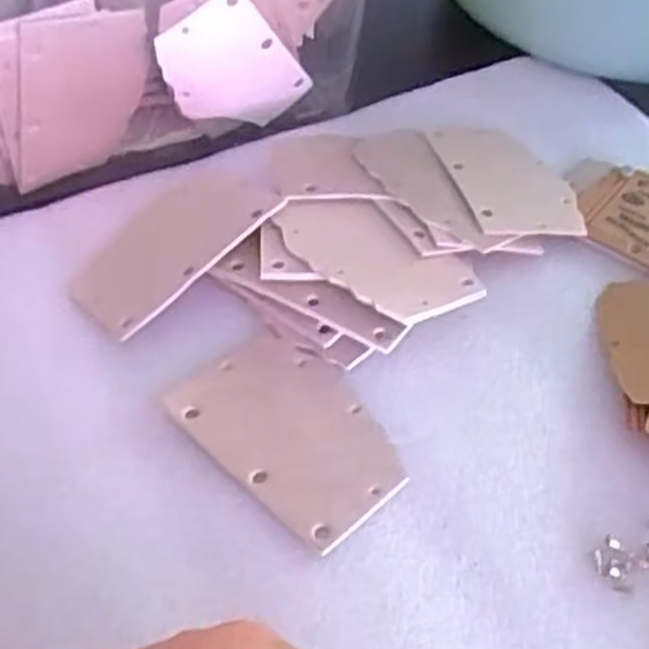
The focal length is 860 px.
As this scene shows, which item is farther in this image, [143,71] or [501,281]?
[143,71]

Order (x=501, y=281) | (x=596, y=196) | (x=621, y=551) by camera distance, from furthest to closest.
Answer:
(x=596, y=196), (x=501, y=281), (x=621, y=551)

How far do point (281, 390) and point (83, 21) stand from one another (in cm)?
16.3

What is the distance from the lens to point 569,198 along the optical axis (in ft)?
1.237

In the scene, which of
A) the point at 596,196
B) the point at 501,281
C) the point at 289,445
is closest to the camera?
the point at 289,445

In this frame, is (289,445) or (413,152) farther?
(413,152)

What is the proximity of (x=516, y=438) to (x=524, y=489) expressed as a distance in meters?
0.021

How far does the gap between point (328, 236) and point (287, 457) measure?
0.316 feet

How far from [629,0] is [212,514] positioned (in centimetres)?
29.1

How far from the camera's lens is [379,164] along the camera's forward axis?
379mm

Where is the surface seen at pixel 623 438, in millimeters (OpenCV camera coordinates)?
(108, 41, 297)

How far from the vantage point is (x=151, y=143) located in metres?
0.429

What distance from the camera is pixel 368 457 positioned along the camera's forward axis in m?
0.298

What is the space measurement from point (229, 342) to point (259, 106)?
140mm

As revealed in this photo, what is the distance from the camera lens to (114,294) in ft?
1.153

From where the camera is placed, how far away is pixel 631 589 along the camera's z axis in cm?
26.0

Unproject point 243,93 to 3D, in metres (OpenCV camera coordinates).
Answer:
(-0.036, -0.107, 0.409)

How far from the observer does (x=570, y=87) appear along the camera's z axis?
441 millimetres

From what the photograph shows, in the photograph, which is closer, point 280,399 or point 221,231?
point 280,399

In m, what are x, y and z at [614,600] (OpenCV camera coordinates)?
(0.092, 0.088, 0.259)

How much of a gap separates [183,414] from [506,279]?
13.9 centimetres

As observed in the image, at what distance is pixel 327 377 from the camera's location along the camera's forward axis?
32.5 centimetres

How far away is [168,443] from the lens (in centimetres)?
31.0
